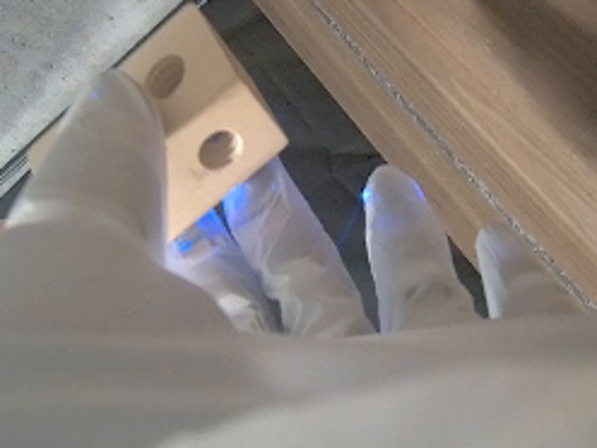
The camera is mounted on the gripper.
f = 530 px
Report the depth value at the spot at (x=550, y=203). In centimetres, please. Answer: 26.0 centimetres.
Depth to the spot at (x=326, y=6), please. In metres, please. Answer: 0.421 metres.
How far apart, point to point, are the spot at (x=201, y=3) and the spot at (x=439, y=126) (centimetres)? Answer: 67.7 centimetres.
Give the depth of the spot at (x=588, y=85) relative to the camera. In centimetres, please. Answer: 16.8 centimetres.
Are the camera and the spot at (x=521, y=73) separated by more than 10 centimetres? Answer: Yes.
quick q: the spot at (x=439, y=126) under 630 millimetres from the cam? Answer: Yes.
